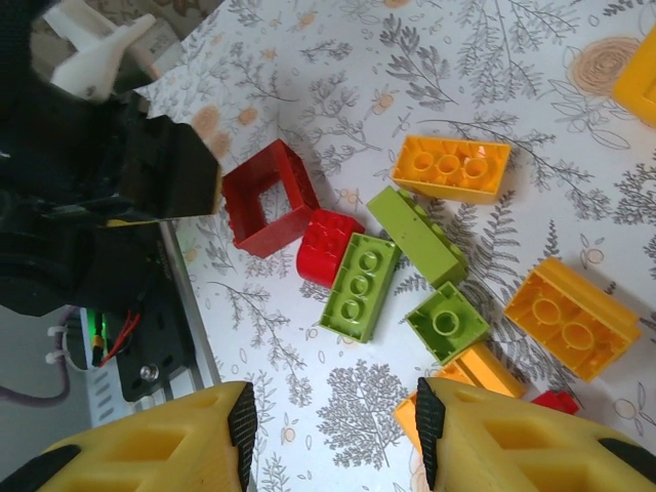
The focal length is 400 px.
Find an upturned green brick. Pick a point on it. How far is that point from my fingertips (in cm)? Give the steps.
Where the fingertips would meet: at (336, 398), depth ~ 9.3 cm
Upturned green brick: at (447, 322), depth ~ 21.5 cm
Ahead = object depth - fingertip depth = 21.5 - 9.3 = 12.2 cm
Right of the fingertips ~ 6.1 cm
Down from the fingertips ~ 0.6 cm
Distance = sqrt(ahead**2 + right**2 + down**2) = sqrt(12.2**2 + 6.1**2 + 0.6**2) = 13.7 cm
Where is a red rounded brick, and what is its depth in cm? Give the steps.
Position in the image: (328, 246)
Edges: (313, 281), (341, 214)
Apparent size = sqrt((341 - 313)**2 + (281 - 214)**2) = 73 px
True size ~ 4.8 cm
Depth = focal length * true size / apparent size = 400 * 4.8 / 73 = 26.3 cm
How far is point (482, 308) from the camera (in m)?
0.223
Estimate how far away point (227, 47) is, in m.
0.414
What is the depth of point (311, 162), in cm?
31.3
